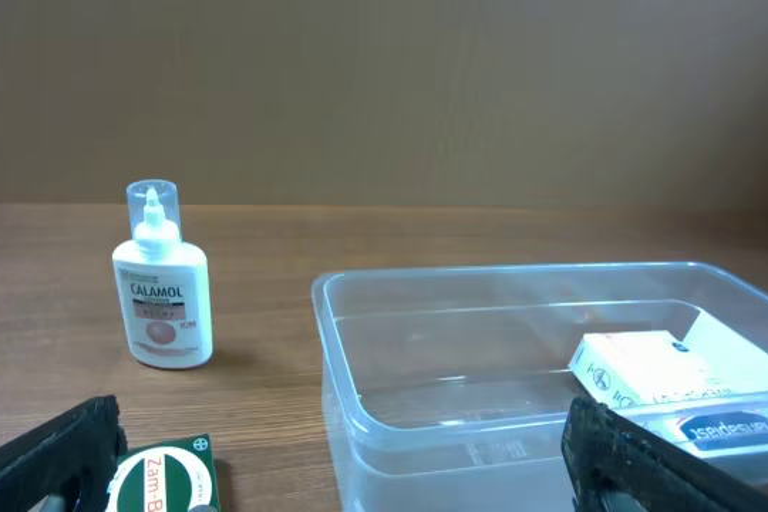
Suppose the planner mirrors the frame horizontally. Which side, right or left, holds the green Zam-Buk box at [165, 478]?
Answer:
right
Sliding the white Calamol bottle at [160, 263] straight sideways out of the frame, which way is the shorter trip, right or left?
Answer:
left
